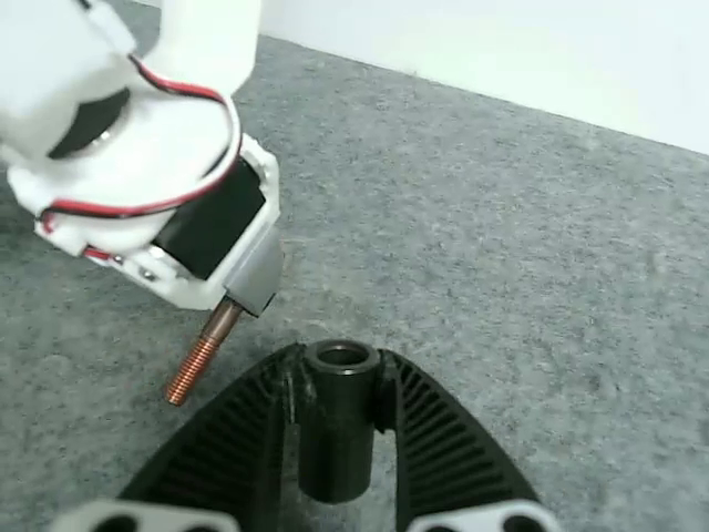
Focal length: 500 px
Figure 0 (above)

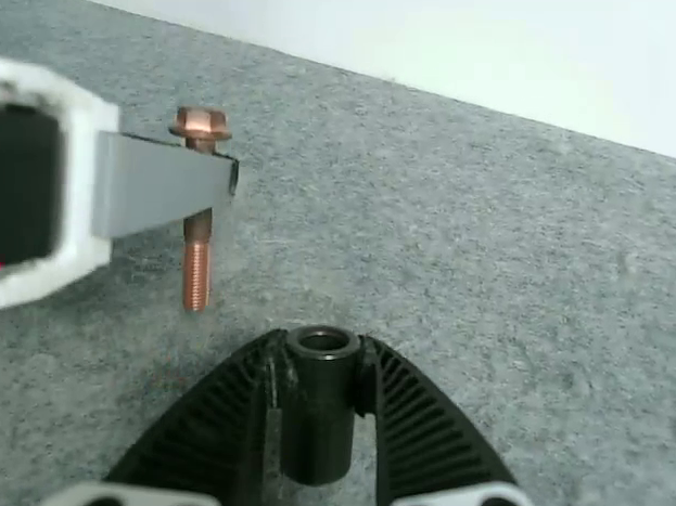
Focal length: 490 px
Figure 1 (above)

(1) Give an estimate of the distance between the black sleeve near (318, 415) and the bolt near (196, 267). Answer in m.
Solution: 0.084 m
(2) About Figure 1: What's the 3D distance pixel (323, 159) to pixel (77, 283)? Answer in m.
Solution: 0.173 m
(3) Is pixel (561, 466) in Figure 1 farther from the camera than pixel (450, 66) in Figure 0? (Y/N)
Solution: N
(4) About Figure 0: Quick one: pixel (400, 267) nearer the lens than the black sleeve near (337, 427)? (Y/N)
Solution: N
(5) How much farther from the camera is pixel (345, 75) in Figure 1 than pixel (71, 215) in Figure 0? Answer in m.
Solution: 0.331 m
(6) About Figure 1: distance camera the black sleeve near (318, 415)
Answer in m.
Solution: 0.117 m
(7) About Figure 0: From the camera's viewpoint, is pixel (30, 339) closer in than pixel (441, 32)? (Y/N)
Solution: Y
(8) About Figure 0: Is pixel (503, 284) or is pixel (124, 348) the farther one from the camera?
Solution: pixel (503, 284)
